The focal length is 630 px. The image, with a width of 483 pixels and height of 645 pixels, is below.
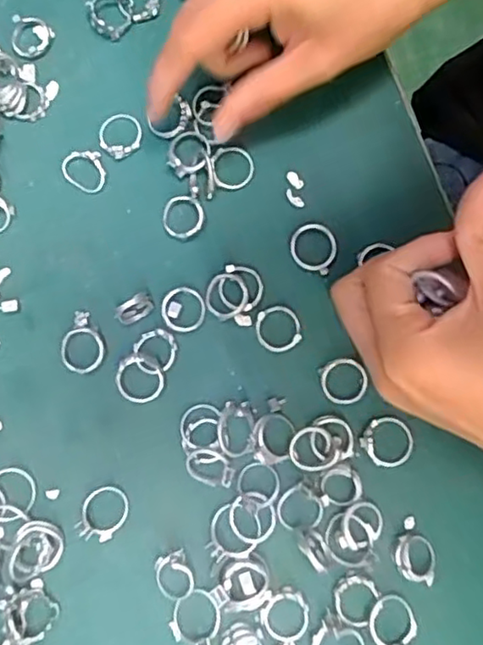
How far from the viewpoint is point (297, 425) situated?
0.298 m

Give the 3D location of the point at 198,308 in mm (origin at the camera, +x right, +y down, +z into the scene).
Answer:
(-21, -8, 296)

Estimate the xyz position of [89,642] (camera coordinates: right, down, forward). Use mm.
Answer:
(-67, 136, 293)

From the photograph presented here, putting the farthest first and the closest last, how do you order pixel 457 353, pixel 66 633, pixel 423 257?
pixel 66 633 → pixel 423 257 → pixel 457 353

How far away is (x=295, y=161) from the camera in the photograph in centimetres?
30.2

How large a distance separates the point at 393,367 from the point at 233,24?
5.63 inches

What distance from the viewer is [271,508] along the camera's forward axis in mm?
290

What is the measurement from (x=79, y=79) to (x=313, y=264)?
15.1cm

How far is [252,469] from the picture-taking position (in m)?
0.295

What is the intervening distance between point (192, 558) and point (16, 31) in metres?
0.267

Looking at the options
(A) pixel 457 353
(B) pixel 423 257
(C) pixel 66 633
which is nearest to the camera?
(A) pixel 457 353

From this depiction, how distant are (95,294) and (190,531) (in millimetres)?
115

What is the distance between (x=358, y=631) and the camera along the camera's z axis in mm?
289

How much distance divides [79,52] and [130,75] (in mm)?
31

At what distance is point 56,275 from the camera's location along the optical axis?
30.1 cm

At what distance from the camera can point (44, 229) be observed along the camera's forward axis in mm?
302

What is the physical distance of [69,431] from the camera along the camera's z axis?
0.299m

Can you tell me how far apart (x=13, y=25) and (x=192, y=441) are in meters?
0.224

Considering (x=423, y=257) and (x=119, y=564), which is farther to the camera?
(x=119, y=564)

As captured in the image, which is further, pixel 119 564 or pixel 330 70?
pixel 119 564

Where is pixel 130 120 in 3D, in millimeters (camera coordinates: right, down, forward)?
(-56, -101, 301)

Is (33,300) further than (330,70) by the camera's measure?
Yes

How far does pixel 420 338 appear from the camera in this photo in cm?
22.3
